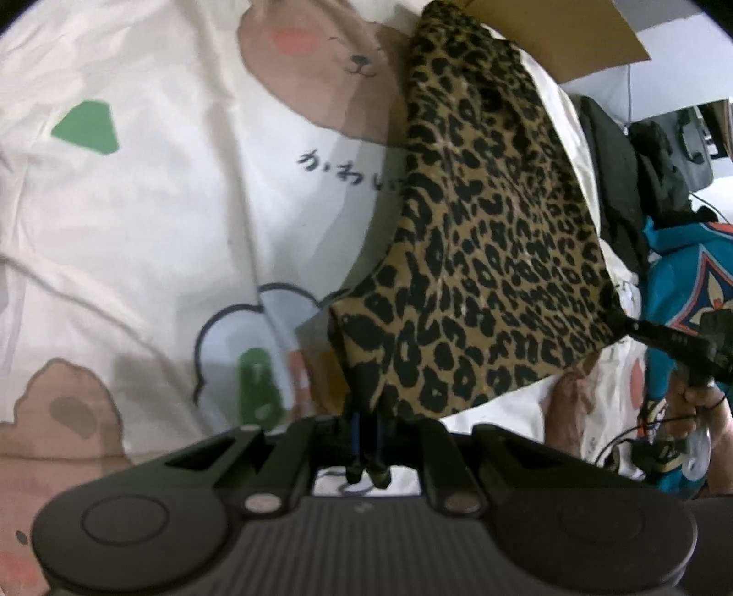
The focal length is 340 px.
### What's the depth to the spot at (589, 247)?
The distance from the camera to the spot at (589, 247) is 33.3cm.

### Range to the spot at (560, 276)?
Seen from the camera, the spot at (560, 276) lies at a depth of 31.4cm.

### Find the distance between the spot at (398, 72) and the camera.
The z-distance from the camera to the spot at (398, 72) is 22.8cm.

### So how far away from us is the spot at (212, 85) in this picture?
The distance from the camera to the spot at (212, 85) comes out to 15.8cm.

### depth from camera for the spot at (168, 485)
Looking through the camera, the spot at (168, 485) is about 6.0cm away.

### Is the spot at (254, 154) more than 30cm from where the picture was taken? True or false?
False.

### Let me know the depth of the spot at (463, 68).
From where the picture was taken, the spot at (463, 68) is about 25.9cm away.

